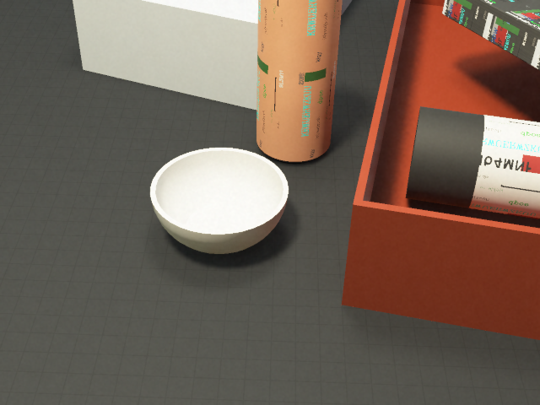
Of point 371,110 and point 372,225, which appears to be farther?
point 371,110

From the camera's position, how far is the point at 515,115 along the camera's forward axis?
606 millimetres

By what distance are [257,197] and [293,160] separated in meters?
0.053

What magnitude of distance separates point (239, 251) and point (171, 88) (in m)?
0.200

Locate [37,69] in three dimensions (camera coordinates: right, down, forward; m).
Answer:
(-0.190, -0.108, 0.648)

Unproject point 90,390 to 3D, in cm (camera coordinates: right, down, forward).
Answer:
(-9.2, 9.6, 40.7)

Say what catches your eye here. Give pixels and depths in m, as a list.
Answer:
- bowl [219,198]: 0.517 m

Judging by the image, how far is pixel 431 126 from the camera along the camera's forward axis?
48.8cm

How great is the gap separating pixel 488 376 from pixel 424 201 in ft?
0.434

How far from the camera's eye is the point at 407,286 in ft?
1.428

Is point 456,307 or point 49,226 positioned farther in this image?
point 49,226

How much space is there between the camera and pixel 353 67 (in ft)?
2.172

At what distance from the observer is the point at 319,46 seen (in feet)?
1.632

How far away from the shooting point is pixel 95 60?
0.637 meters

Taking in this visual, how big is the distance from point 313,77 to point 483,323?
18.7 cm

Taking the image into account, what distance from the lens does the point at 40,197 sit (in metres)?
0.524

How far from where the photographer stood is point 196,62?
60.2cm

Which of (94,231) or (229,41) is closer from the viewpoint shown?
(94,231)
